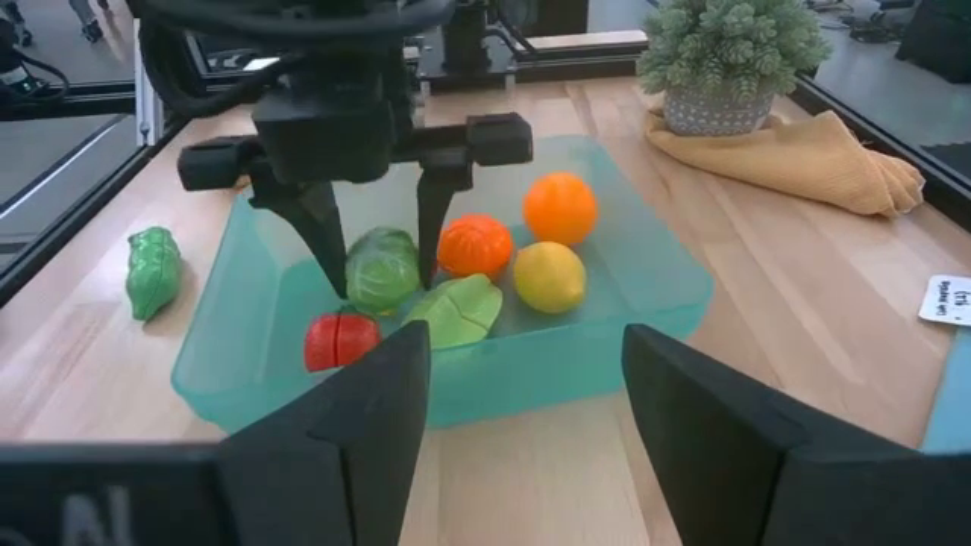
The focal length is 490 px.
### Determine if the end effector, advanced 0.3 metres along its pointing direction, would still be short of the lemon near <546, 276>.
No

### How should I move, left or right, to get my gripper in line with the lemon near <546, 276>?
Right

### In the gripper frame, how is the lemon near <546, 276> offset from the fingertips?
0.026 metres to the right, then 0.052 metres down, then 0.178 metres forward

